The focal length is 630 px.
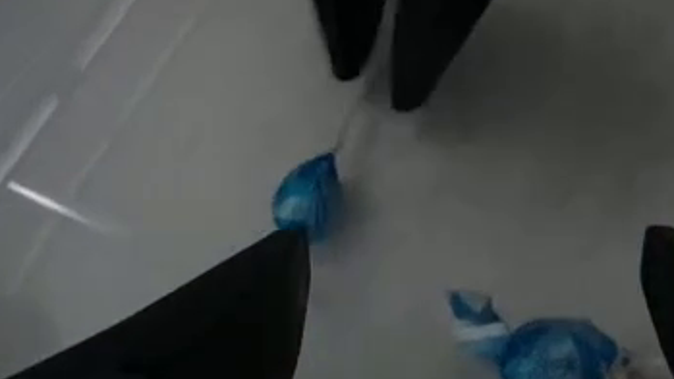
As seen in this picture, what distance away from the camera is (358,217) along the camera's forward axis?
0.20 metres

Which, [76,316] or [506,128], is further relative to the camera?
[76,316]

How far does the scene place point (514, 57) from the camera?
19.8 cm

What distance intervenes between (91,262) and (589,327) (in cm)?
16.6

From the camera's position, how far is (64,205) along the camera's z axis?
24.7cm

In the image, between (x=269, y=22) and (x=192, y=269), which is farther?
(x=269, y=22)

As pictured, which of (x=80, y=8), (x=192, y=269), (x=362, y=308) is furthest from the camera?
(x=80, y=8)

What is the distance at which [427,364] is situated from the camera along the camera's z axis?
0.17 meters

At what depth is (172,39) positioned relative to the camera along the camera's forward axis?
264mm

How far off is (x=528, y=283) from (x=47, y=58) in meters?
0.23

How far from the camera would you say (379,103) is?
21.1 centimetres

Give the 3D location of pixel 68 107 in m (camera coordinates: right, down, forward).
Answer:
(-0.108, -0.034, 0.270)

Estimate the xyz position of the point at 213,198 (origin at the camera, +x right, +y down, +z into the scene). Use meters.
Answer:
(-0.041, 0.003, 0.221)

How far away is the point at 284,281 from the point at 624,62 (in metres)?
0.14

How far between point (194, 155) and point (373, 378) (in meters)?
0.11

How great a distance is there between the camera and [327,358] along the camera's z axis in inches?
7.16

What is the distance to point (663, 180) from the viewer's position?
163 mm

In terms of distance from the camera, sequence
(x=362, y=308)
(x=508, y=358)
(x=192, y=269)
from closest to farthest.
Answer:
(x=508, y=358), (x=362, y=308), (x=192, y=269)

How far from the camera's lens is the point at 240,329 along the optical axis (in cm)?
8.1

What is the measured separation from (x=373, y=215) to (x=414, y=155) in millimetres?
23

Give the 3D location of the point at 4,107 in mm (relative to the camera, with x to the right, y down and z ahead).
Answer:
(-140, -36, 285)

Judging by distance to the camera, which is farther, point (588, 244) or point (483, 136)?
point (483, 136)
